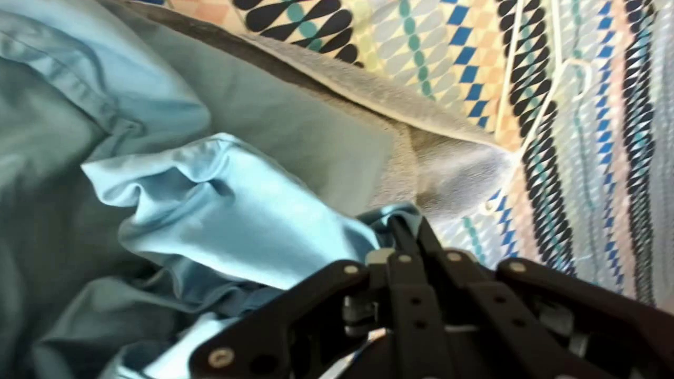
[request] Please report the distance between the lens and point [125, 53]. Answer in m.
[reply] 0.215
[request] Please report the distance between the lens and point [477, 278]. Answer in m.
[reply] 0.116
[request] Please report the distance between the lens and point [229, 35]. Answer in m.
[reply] 0.294
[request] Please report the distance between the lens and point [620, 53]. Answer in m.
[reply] 0.683
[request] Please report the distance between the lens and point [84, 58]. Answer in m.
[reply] 0.214
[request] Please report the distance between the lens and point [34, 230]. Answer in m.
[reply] 0.224
